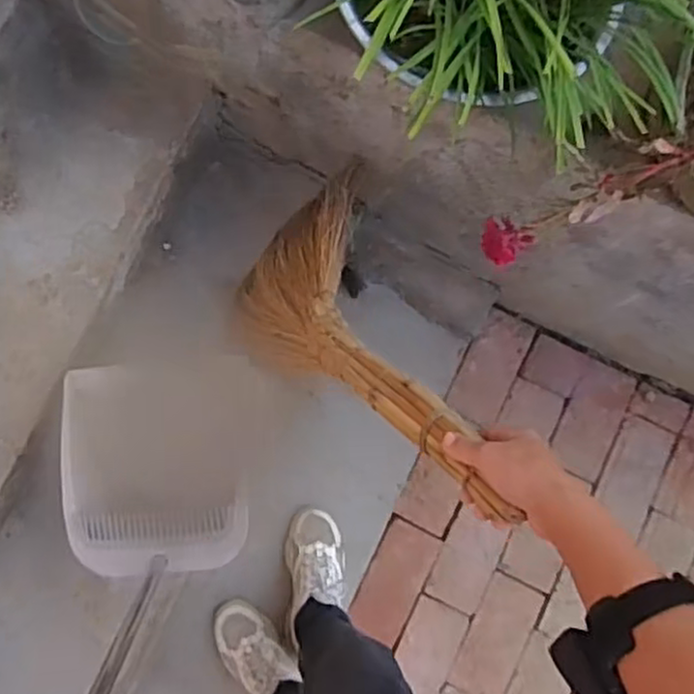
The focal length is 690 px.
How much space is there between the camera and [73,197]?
104.3cm

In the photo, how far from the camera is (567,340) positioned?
1.456 metres

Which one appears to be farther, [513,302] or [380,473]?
[513,302]

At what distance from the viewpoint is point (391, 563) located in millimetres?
1372

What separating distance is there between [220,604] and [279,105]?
872mm

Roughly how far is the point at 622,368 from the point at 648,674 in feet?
3.719

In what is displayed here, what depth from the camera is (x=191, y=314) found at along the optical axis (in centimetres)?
118.9

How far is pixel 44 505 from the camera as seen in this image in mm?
1117

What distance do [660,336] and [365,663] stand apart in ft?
2.660

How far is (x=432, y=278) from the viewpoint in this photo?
1.375 m

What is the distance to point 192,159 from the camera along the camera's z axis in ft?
3.898

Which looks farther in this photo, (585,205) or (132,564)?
(132,564)

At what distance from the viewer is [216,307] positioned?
1209mm

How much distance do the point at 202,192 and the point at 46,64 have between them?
325 mm

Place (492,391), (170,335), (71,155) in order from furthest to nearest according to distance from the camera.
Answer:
(492,391) > (170,335) > (71,155)

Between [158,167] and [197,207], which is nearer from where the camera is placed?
[158,167]

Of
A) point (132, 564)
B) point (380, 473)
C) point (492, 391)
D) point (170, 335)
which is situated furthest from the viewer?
point (492, 391)

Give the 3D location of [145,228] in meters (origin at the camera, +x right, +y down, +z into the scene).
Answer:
(-0.331, -0.194, 1.087)

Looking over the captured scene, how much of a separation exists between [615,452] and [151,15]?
1.170m

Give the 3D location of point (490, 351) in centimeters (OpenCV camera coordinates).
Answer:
(28.2, 0.4, 145.8)

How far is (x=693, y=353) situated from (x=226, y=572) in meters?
0.909

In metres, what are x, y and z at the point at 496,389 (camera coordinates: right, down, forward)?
(0.292, 0.081, 1.456)

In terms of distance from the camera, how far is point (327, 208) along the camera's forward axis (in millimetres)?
999
